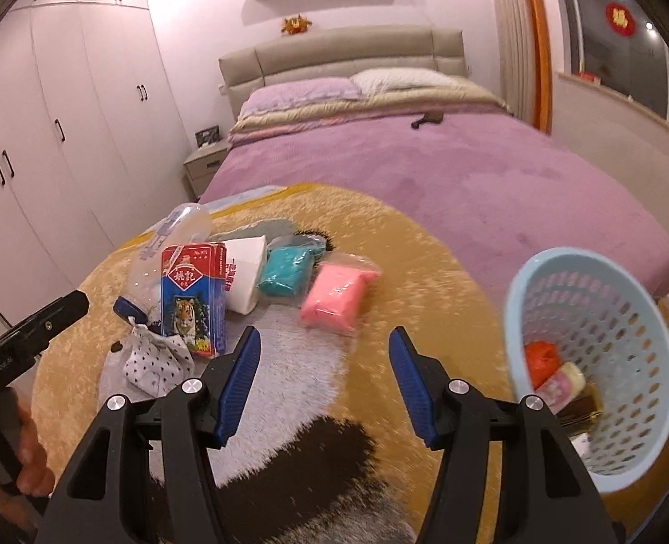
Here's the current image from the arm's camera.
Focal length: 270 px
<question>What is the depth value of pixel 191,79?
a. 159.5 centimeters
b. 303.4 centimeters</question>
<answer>a.</answer>
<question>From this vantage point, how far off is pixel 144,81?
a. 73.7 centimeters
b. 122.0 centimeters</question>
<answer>b.</answer>
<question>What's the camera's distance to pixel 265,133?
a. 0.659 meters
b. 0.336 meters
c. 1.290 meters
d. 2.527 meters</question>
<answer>c.</answer>
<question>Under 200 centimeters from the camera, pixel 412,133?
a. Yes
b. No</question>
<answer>a.</answer>
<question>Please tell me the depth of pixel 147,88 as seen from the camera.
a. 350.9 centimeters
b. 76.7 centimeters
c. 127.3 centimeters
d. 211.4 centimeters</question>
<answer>c.</answer>
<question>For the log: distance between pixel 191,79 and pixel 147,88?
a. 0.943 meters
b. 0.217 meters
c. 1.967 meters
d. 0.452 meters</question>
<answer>d.</answer>
